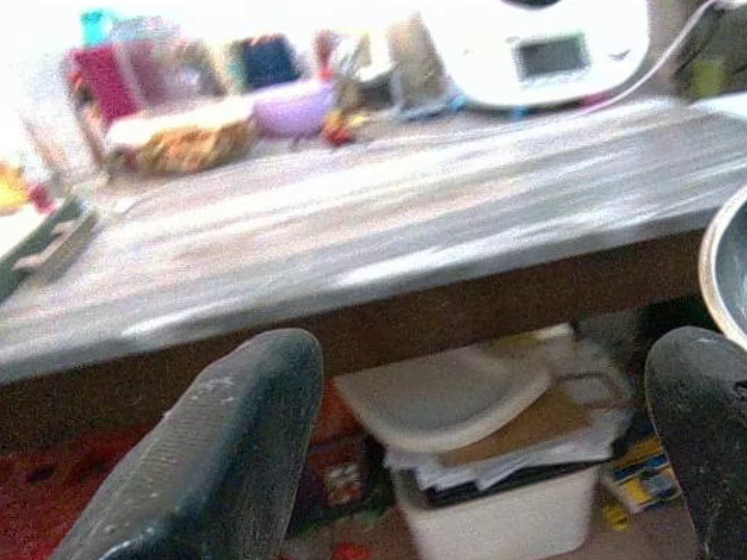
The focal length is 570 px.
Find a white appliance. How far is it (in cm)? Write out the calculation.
Location: (517, 49)
Edges: (436, 50), (646, 50)
Size in pixels = 646 - 436 = 210 px
Actual size ≈ 26.9 cm
Depth = focal length · actual size / size in pixels = 570 · 26.9 / 210 = 73.0 cm
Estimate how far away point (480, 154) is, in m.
0.60
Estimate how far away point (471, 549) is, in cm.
90.5
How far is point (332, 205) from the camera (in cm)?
51.6
